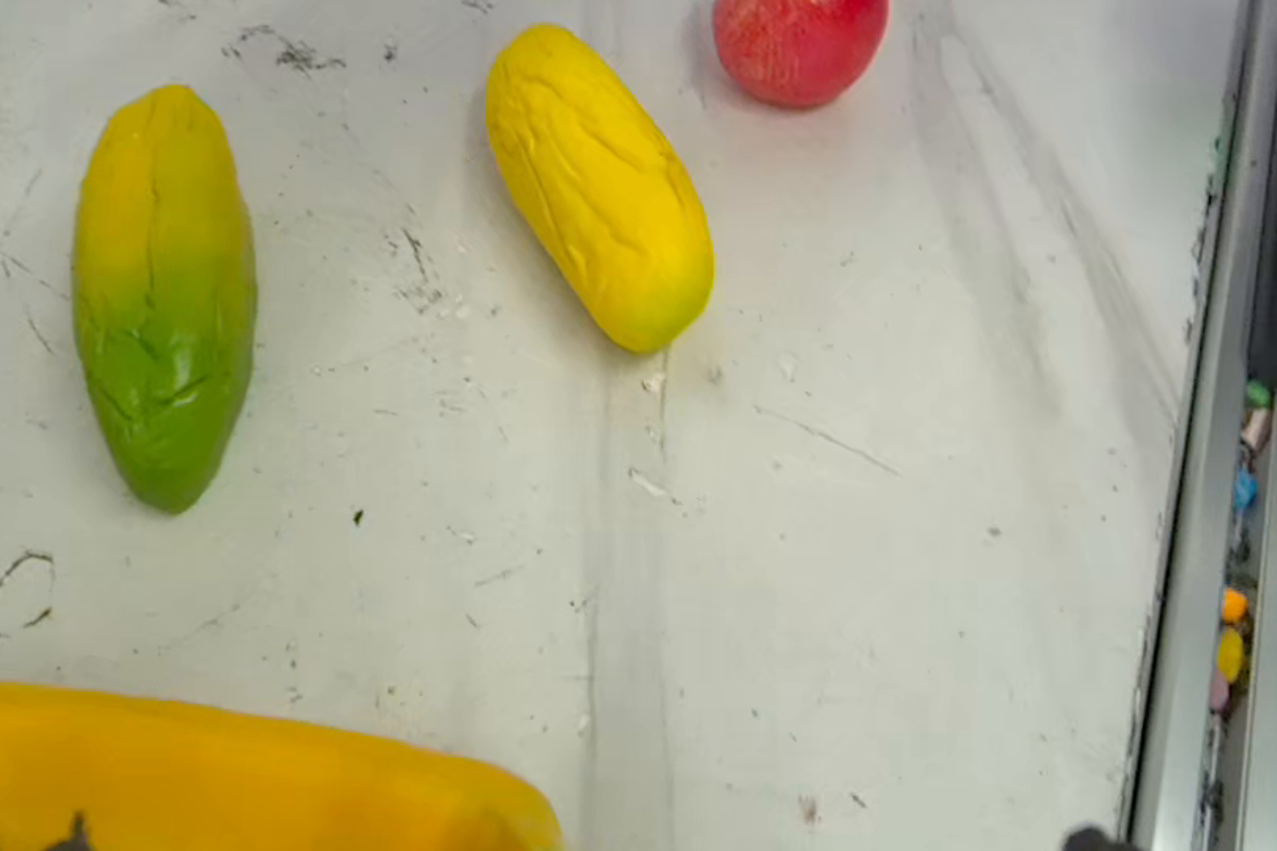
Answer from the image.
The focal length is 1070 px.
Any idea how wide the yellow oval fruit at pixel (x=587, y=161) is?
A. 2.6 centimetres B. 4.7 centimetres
B

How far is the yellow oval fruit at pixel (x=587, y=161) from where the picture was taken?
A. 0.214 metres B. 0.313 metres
B

